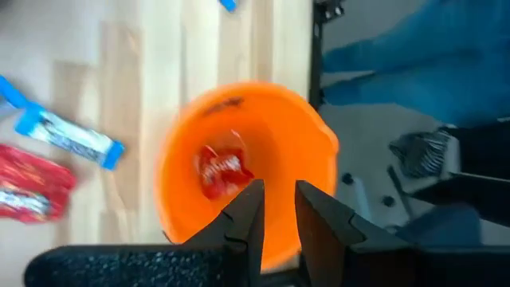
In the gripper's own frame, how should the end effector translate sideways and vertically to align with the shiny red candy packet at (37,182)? left 0.237 metres / down 0.070 metres
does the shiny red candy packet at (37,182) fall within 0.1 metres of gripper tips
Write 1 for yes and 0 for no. 0
